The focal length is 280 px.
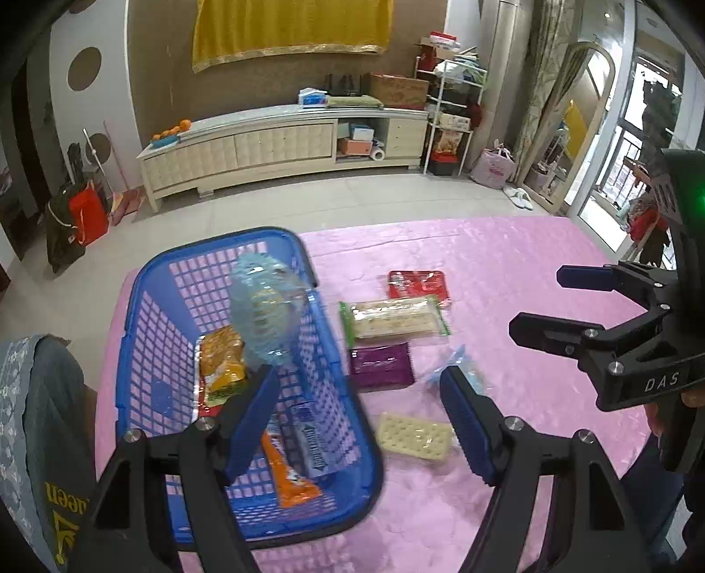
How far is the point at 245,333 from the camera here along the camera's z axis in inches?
8.43

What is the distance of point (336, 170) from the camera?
1.561 m

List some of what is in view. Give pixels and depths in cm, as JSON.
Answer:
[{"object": "yellow-orange packet", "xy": [222, 364], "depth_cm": 27.0}, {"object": "blue basket", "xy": [130, 335], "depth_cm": 16.9}, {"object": "gum pack", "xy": [309, 435], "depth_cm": 23.0}, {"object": "orange stick packet", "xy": [289, 475], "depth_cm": 18.3}, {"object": "tall blue bag", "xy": [264, 317], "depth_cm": 19.9}]

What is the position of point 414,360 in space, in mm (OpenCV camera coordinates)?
(73, 88, 310)

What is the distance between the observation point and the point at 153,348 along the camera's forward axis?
7.96 inches

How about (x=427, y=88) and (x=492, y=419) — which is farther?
(x=427, y=88)

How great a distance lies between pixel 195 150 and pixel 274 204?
21.28 inches

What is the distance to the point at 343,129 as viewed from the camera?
1.360 meters

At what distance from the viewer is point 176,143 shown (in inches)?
40.92

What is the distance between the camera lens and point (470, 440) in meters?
0.075

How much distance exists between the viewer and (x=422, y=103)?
4.455ft

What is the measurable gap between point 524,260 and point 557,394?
27.8 cm

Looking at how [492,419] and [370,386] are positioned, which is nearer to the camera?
[492,419]

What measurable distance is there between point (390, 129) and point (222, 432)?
1.656 metres

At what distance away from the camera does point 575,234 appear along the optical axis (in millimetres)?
570

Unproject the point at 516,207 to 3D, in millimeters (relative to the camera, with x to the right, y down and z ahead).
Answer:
(1077, -534, 1519)

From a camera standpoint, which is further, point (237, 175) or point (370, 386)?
point (237, 175)

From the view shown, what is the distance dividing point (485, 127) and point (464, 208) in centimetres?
66.6
